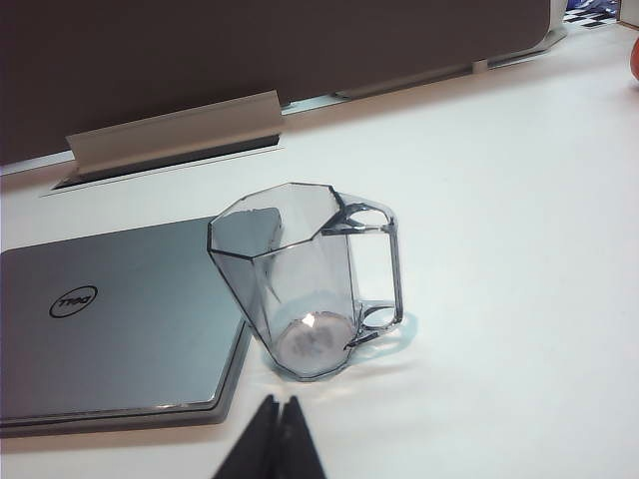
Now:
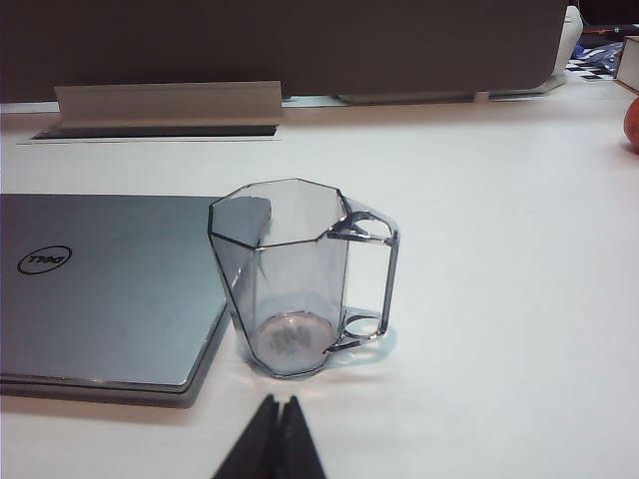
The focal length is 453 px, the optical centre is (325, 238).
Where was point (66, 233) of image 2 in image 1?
[91, 272]
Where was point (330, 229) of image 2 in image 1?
[324, 226]
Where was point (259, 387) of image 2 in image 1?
[286, 393]
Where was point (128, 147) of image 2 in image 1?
[141, 181]
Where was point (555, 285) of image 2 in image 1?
[576, 245]
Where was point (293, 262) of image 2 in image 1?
[294, 266]
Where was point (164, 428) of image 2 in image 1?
[200, 445]
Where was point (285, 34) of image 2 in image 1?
[272, 43]
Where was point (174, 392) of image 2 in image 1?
[204, 409]
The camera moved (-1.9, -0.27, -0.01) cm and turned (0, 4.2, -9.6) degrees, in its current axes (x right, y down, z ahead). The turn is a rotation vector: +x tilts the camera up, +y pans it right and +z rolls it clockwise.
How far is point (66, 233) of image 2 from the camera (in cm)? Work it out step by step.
Same point in image 1: (91, 272)
Lens distortion: small
Without the rotation = (91, 272) rotated by (0, -4.2, 9.6) degrees = (45, 229)
Parallax in x = 45 - 66 = -21 px
Pixels from centre = 45 - 325 = -280 px
Depth = (focal length * move right - pixels from centre * move ahead) / parallax = (453 * (-1.9) - (-280) * (-0.01)) / (-21) = (-860.7 - 2.8) / (-21) = -863.5 / (-21) = 41.1 cm
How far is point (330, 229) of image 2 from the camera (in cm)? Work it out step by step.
Same point in image 1: (324, 226)
Lens distortion: small
Without the rotation = (324, 226) rotated by (0, -4.2, 9.6) degrees = (293, 223)
Parallax in x = 293 - 330 = -37 px
Pixels from centre = 293 - 325 = -32 px
Depth = (focal length * move right - pixels from centre * move ahead) / parallax = (453 * (-1.9) - (-32) * (-0.01)) / (-37) = (-860.7 - 0.32) / (-37) = -861.02 / (-37) = 23.3 cm
